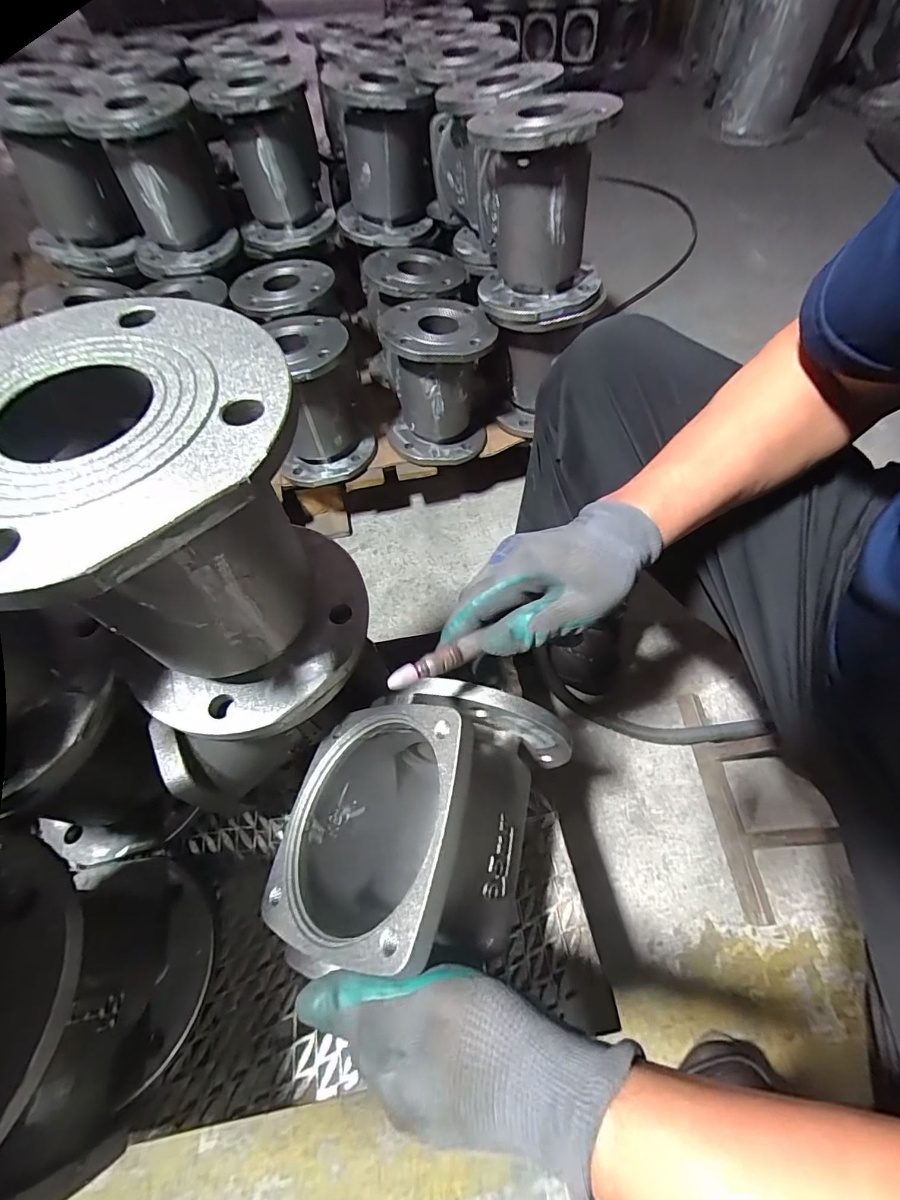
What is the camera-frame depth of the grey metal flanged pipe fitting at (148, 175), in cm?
72.8
